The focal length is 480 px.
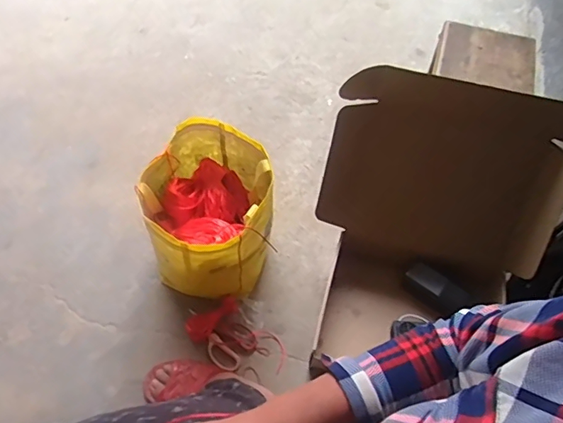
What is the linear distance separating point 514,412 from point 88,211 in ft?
3.142

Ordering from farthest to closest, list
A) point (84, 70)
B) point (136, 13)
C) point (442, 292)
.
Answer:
point (136, 13)
point (84, 70)
point (442, 292)

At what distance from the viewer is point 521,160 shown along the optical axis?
855 millimetres

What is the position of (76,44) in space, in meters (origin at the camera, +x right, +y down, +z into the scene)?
(-0.562, -0.459, 1.329)

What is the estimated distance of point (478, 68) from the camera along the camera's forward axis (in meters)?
0.893

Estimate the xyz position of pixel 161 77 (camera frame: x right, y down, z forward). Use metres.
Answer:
(-0.319, -0.357, 1.283)

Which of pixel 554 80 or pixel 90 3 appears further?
pixel 90 3

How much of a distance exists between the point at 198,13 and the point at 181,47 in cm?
14.4

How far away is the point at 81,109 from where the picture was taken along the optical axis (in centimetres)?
121.1

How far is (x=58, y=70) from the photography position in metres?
1.267

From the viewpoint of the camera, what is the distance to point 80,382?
86.8cm

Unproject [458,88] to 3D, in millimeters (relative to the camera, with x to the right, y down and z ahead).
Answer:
(294, -205, 804)

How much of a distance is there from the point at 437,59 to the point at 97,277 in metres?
0.800

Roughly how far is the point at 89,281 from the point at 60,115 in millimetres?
473

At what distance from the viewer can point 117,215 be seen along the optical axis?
1.045 meters

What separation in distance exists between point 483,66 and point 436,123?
0.463 feet

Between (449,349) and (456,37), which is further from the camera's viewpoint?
(456,37)

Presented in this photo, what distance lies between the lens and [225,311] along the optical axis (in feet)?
3.064

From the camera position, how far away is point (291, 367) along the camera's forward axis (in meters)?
0.892

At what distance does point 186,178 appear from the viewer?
93.5 cm

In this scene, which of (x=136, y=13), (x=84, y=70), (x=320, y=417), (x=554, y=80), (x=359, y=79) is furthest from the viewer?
(x=136, y=13)

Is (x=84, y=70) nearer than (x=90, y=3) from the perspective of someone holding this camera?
Yes

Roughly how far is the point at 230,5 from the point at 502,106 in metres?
0.919
